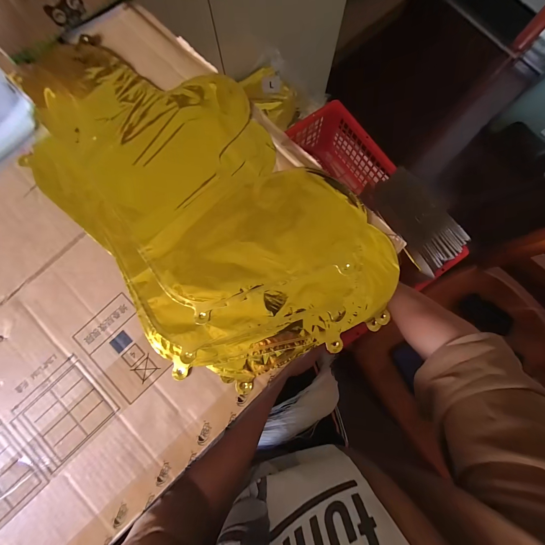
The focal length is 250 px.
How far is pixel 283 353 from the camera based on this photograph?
0.246 m

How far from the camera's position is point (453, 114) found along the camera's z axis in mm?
1495

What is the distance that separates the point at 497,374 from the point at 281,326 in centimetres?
20.7

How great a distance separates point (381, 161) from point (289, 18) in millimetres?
638

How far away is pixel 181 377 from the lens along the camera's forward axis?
0.797 feet

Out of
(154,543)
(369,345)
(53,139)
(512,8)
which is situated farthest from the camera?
(512,8)

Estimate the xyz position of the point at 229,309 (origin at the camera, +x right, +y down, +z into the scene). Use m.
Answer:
(-0.043, 0.037, 0.250)

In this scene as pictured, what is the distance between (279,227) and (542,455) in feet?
0.872

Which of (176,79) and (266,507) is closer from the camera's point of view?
(266,507)

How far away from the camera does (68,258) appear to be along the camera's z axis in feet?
0.855

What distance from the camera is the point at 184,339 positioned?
0.246 metres

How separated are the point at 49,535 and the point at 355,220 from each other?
42.0cm

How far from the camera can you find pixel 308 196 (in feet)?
0.874

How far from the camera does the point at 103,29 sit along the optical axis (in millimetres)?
315

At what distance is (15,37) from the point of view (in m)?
0.285

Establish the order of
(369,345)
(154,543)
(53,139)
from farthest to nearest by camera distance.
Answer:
(369,345)
(53,139)
(154,543)

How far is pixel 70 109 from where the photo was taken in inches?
11.29

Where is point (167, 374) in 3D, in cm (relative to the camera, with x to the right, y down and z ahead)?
(-10.4, 10.1, 24.6)

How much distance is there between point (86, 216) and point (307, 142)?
556mm

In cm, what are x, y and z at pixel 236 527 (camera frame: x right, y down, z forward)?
(-2.9, 20.8, 20.3)

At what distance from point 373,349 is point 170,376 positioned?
48.4cm

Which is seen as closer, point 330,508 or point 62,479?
point 330,508

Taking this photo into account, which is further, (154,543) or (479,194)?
(479,194)
